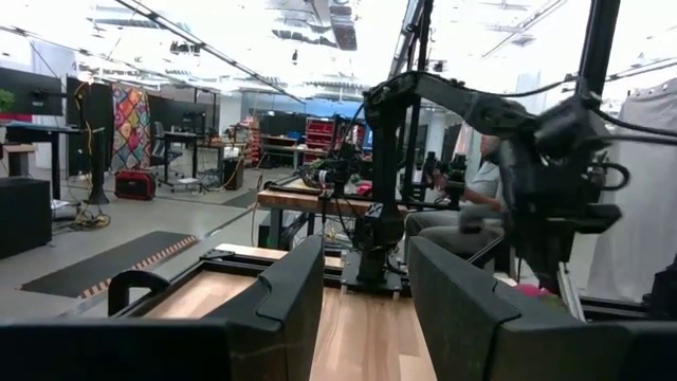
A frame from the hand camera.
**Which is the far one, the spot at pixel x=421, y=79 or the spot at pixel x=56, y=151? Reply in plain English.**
That would be the spot at pixel x=56, y=151.

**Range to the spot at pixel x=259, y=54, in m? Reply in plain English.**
That's 5.49m.

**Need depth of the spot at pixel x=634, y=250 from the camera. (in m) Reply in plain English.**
Somewhere near 2.56m.

